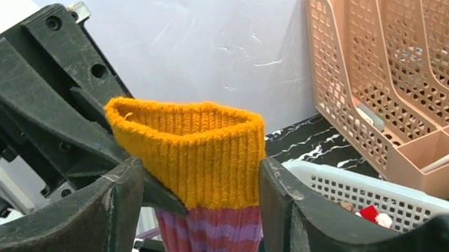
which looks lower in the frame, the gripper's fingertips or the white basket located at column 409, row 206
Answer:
the white basket located at column 409, row 206
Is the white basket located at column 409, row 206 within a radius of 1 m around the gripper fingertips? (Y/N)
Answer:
Y
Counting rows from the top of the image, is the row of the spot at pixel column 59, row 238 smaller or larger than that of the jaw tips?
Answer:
larger
